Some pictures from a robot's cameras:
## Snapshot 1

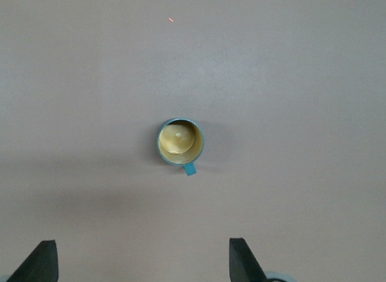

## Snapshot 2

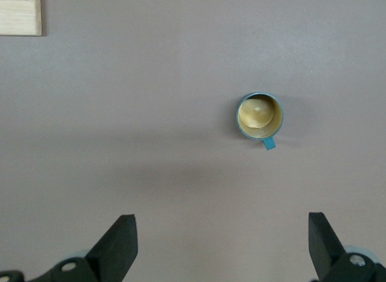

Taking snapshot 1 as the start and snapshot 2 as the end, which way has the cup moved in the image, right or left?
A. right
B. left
A
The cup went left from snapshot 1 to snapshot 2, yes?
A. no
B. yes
A
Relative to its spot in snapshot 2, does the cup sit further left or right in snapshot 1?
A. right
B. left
B
